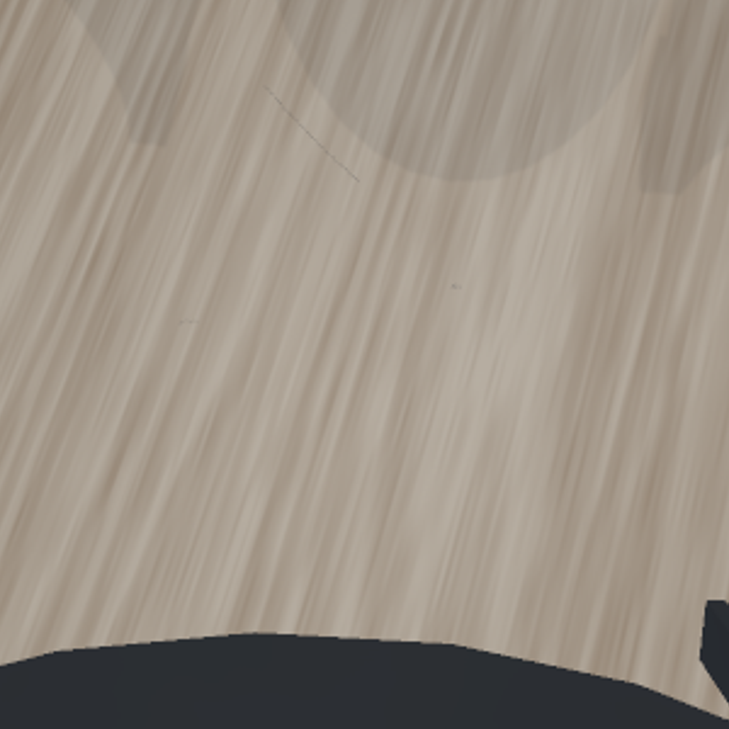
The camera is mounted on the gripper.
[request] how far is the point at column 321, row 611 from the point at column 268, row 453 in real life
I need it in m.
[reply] ~0.031 m
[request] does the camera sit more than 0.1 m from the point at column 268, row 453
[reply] yes
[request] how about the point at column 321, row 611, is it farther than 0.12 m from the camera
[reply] yes
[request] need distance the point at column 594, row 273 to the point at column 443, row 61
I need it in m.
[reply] ~0.056 m
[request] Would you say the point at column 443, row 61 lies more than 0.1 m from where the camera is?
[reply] yes
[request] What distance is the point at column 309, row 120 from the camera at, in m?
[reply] ~0.170 m
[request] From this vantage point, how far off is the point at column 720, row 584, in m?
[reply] ~0.146 m
